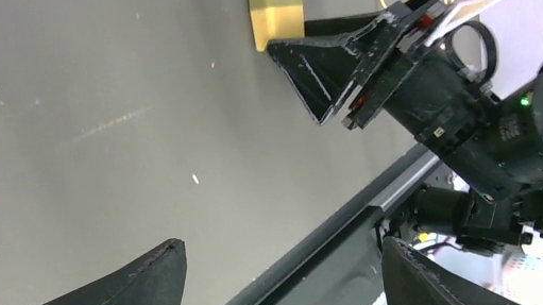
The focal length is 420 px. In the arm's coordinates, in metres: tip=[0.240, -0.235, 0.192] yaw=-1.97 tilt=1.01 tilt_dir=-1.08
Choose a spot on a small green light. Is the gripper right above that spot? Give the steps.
Small green light: at (526, 100)
Going straight down, the gripper lands at: (98, 195)
Offset right in the picture ≈ 0.145 m
Offset up in the picture ≈ 0.057 m
Picture right, in the arm's axes = (cos(yaw), sin(yaw)) = (cos(-1.97), sin(-1.97)) = (-0.389, -0.921)
Picture up, in the arm's axes = (-sin(yaw), cos(yaw)) = (0.921, -0.389)
Move = offset right * picture right + offset up * picture up = 0.145 * (-0.389, -0.921) + 0.057 * (0.921, -0.389) = (-0.004, -0.156) m
Target = tip + move = (0.240, -0.235) + (-0.004, -0.156) = (0.236, -0.391) m
Distance to move = sqrt((-0.004)^2 + (-0.156)^2) = 0.156 m
Lined up (within 0.02 m)? 0.156 >= 0.02, so no
